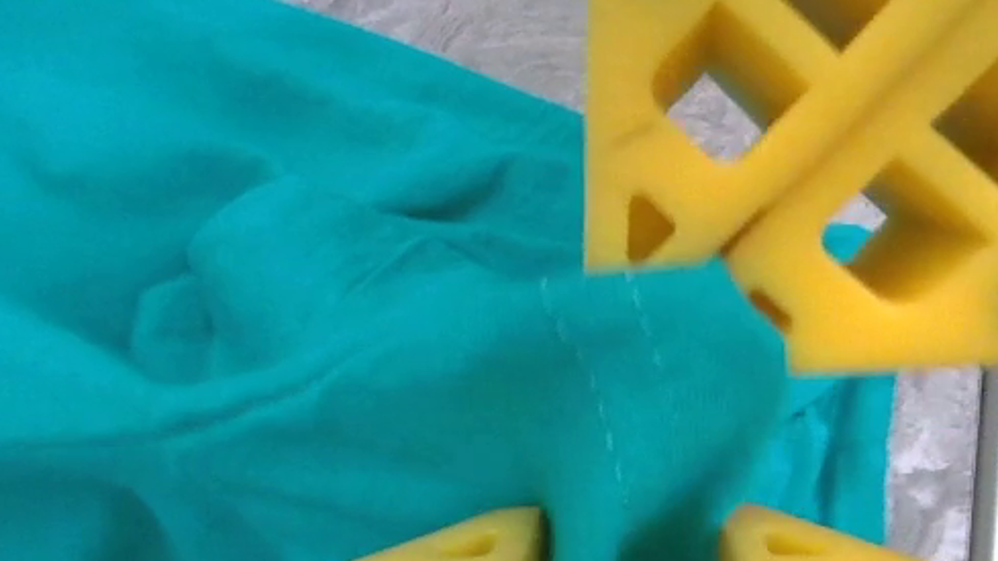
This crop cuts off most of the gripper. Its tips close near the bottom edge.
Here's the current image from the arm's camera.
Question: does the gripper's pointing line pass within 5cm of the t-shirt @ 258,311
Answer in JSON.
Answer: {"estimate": false}

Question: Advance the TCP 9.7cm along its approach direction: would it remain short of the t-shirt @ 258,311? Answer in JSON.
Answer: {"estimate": false}

